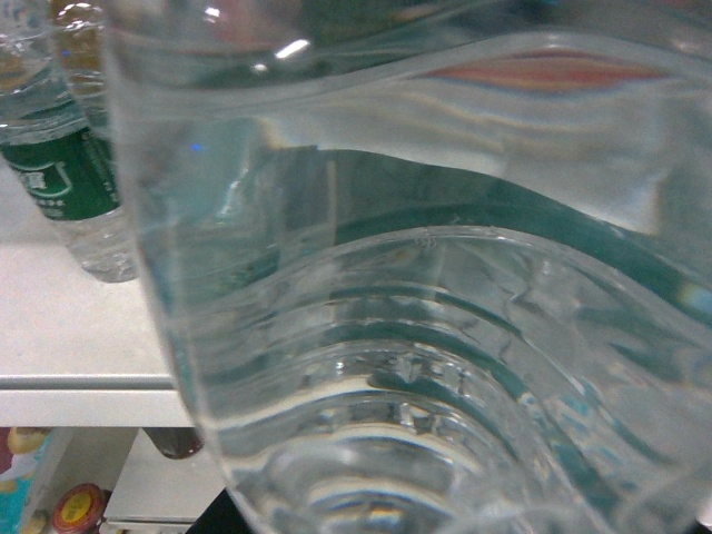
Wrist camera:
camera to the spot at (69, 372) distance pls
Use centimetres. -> About 29.0 cm
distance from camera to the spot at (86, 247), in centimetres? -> About 30.6 cm
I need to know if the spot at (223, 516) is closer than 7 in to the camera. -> Yes
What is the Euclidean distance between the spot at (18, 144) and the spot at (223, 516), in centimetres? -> About 27.2 cm
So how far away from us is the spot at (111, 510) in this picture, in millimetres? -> About 552 mm
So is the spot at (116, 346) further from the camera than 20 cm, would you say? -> Yes
